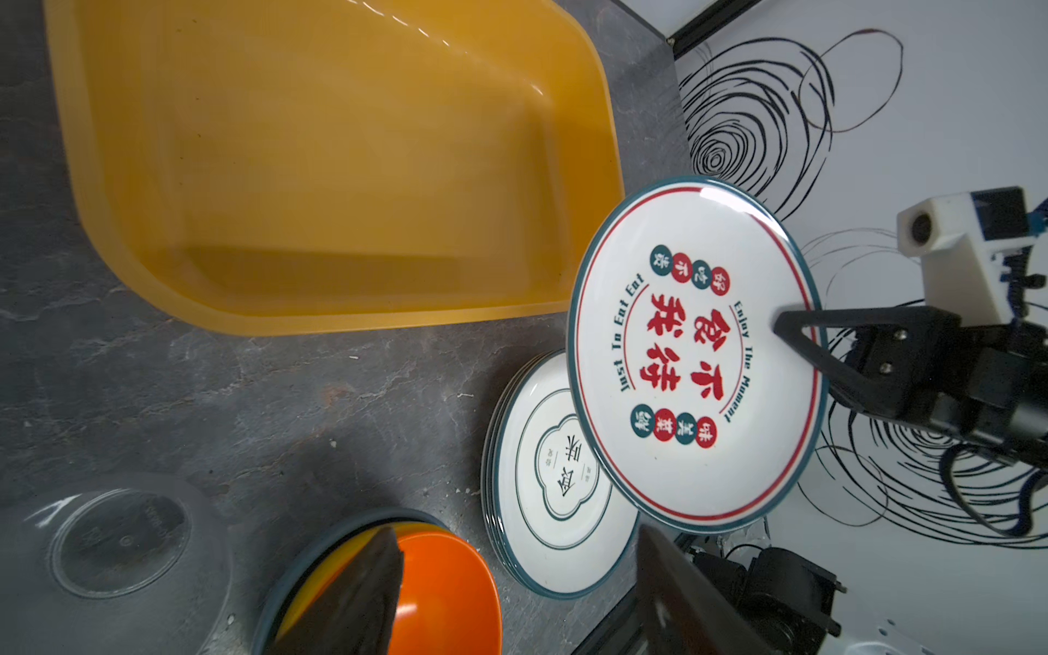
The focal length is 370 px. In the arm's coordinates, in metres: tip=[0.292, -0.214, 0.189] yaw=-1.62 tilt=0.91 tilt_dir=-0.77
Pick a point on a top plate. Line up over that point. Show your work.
Top plate: pixel (700, 401)
Going straight down, the gripper lands at: (326, 460)
Offset right in the image: about 0.178 m
Offset up in the image: about 0.033 m
Image right, in the arm's axes = (cos(yaw), sin(yaw)) = (cos(-1.62), sin(-1.62)) = (-0.049, -0.999)
Image up, in the arm's axes = (-sin(yaw), cos(yaw)) = (0.999, -0.049)
Move = offset right * image right + offset up * image up = 0.178 * (-0.049, -0.999) + 0.033 * (0.999, -0.049) = (0.024, -0.179) m
New position = tip + move = (0.292, -0.214) + (0.024, -0.179) = (0.316, -0.393) m
Length of the move = sqrt(0.024^2 + (-0.179)^2) = 0.181 m
Lined up before moving (within 0.02 m)? 0.181 >= 0.02, so no
